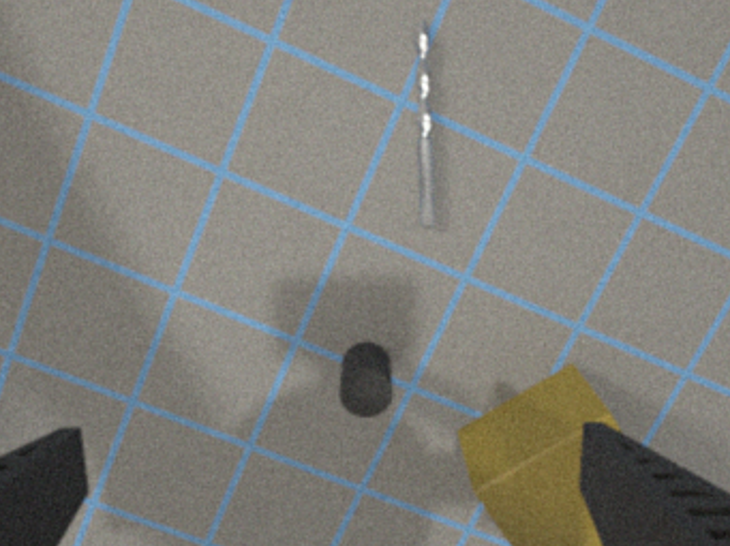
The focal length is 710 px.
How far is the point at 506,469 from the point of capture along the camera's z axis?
8.41 inches

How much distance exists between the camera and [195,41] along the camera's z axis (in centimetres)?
22.1

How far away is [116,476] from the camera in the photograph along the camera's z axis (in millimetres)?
258

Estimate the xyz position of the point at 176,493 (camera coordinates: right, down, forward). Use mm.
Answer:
(-69, 81, 260)

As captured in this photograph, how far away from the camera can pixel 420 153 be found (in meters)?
0.23

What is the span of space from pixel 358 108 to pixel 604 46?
0.260 ft

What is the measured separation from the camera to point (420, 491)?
260 mm

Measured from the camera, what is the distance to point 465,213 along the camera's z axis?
234mm

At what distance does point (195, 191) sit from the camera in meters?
0.23

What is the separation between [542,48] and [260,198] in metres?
0.10

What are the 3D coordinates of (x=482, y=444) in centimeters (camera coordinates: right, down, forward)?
(3.9, 5.7, 23.4)

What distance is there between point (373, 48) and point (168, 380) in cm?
13.1

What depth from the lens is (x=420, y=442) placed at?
0.837ft

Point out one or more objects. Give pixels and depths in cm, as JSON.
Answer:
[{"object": "cap", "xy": [367, 380], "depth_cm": 22.3}, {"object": "block", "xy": [540, 480], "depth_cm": 21.2}]
